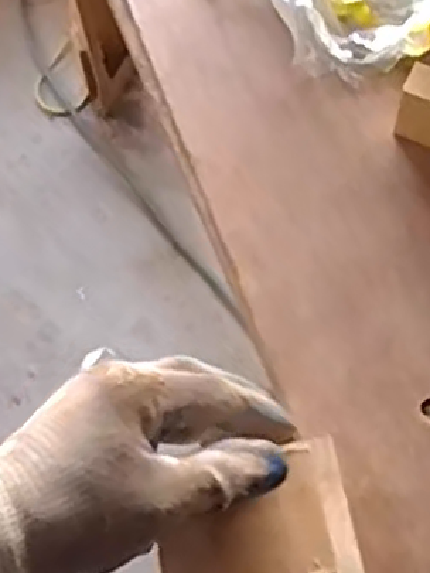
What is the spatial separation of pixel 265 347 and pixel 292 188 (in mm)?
132

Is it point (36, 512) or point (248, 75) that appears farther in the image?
point (248, 75)

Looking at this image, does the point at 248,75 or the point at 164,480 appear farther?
the point at 248,75

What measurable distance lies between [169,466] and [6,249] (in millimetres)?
1137

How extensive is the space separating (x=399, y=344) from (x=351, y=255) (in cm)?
7.7

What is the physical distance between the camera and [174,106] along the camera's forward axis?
2.378 ft

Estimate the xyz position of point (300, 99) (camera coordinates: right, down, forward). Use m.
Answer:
(0.070, -0.154, 0.726)

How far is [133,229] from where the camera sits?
1.459 metres

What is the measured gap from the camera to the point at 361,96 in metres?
0.730

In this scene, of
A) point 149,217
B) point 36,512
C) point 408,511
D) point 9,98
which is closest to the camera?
point 36,512

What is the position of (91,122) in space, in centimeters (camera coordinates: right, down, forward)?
(-21.7, -28.9, 157.5)

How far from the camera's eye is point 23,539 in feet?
1.219

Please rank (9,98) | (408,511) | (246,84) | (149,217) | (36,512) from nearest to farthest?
(36,512) → (408,511) → (246,84) → (149,217) → (9,98)

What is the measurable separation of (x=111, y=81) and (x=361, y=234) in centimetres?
93.4

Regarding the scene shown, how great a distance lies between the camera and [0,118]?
1603 mm

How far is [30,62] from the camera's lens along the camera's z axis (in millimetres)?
1636

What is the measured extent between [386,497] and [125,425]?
0.262m

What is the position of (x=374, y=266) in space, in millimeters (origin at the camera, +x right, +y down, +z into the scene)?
(120, -15, 672)

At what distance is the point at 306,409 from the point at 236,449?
20.1 centimetres

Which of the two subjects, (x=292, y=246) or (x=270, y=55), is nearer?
(x=292, y=246)

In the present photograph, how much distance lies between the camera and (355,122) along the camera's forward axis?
2.362ft

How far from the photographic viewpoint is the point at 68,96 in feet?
5.253

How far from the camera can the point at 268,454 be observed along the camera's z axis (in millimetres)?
424
